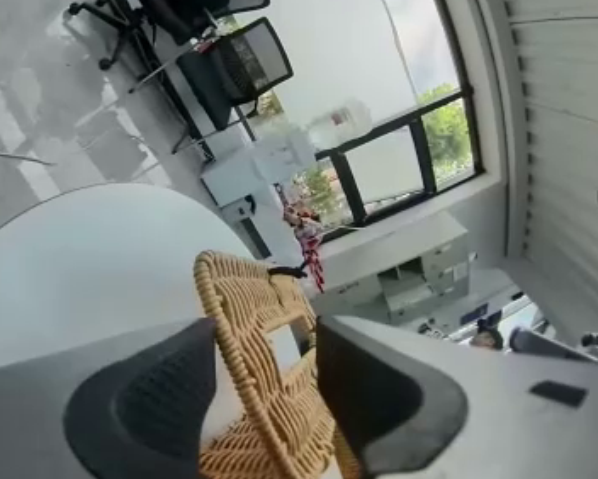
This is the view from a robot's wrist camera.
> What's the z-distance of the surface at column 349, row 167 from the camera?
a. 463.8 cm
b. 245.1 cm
b
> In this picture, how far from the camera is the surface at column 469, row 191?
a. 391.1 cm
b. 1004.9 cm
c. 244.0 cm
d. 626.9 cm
c
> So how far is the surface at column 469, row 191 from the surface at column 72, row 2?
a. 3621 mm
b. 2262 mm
a
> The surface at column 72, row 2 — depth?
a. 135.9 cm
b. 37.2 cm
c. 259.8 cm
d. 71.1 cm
d
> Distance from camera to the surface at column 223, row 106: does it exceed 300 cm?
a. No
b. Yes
a
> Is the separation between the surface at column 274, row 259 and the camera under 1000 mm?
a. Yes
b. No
b
